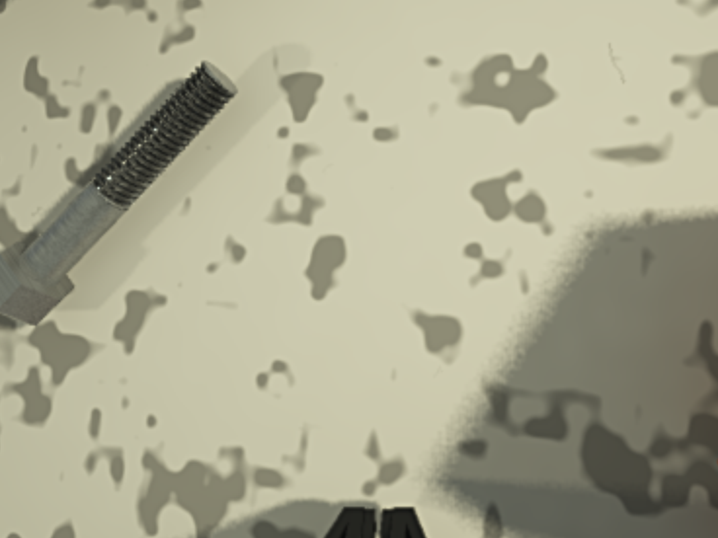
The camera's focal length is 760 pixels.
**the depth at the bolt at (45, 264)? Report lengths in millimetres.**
136 millimetres

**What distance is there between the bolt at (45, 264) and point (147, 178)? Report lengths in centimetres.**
2.3 centimetres

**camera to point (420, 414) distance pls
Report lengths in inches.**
4.7 inches

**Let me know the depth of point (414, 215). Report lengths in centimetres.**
12.2 centimetres

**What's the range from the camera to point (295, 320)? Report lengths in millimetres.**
129 millimetres

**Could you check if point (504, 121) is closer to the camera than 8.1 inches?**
yes

